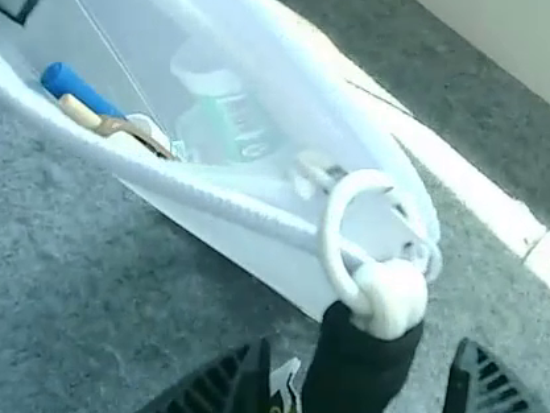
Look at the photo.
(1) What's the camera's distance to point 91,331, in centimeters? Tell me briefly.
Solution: From the viewpoint of this photo, point 91,331 is 27.2 centimeters away.
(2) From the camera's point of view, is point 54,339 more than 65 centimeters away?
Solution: no
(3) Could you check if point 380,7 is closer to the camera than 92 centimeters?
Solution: yes
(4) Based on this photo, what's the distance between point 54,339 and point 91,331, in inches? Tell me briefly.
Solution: The Euclidean distance from point 54,339 to point 91,331 measures 0.6 inches.
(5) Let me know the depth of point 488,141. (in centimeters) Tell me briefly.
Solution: The estimated depth of point 488,141 from the camera is 40.4 centimeters.
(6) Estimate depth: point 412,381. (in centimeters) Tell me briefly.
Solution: Point 412,381 has a depth from the camera of 28.4 centimeters.
